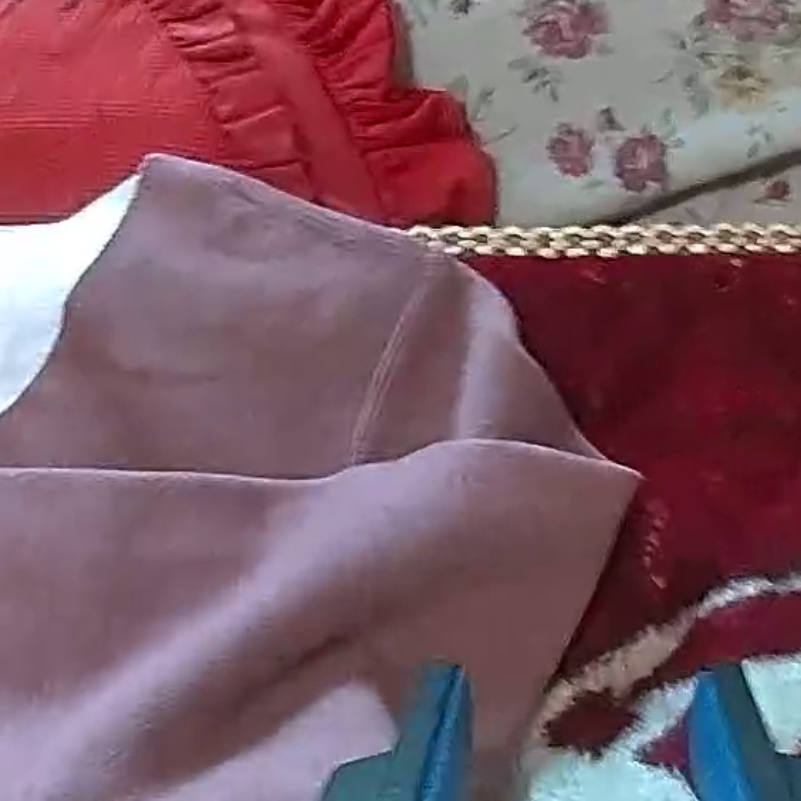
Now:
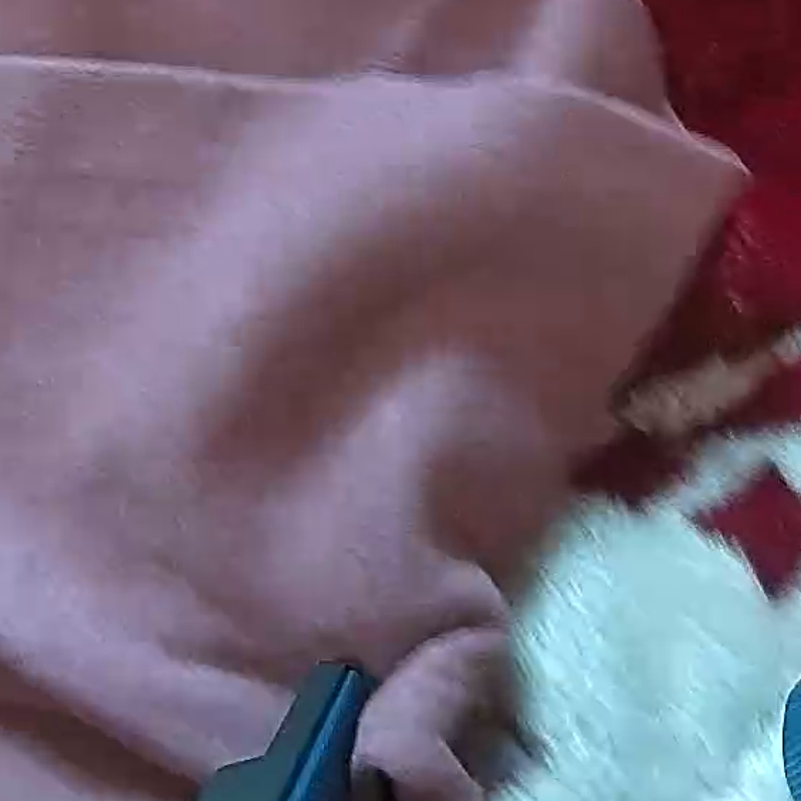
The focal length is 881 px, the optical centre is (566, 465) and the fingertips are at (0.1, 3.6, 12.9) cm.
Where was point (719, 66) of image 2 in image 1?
[609, 381]
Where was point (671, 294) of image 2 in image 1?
[594, 585]
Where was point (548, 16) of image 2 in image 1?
[467, 383]
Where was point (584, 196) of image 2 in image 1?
[511, 525]
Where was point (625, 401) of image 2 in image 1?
[579, 673]
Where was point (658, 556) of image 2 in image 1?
[614, 786]
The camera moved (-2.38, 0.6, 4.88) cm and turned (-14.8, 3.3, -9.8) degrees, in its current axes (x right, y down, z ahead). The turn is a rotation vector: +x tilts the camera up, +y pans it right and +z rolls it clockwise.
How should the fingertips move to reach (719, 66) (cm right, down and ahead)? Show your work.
Match in image 1: (609, 381)
Lens distortion: too large to triangulate
Depth ≈ 16.6 cm
Right of the camera ≈ 3.2 cm
Down from the camera ≈ -8.2 cm
From the fingertips = (right, down, depth) − fingertips = (3.2, -8.2, 16.6) − (0.1, 3.6, 12.9) = (3.1, -11.8, 3.7) cm
If I closed now, would that point be between the fingertips? no
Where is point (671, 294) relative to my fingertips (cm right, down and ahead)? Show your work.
Match in image 1: (594, 585)
Lens distortion: small
Corrected for the turn = (594, 585) rotated by (14.8, -3.3, 9.8) degrees = (542, 356)
Parallax in x = 542 − 671 = -129 px
Pixels from centre = 542 − 566 = -24 px
Depth = (focal length × move right − pixels from centre × move ahead) / parallax = (881 × (-2.38) − (-24) × 4.88) / (-129) = (-2096.78 − (-117.12)) / (-129) = -1979.66 / (-129) = 15.3 cm
Right of the camera = (x − centre x) × depth / focal length = (671 − 566) × 15.3 / 881 = 1.8 cm
Down from the camera = (y − centre y) × depth / focal length = (294 − 465) × 15.3 / 881 = -3.0 cm
From the fingertips = (right, down, depth) − fingertips = (1.8, -3.0, 15.3) − (0.1, 3.6, 12.9) = (1.7, -6.6, 2.4) cm
If I closed now, would that point be between the fingertips? no
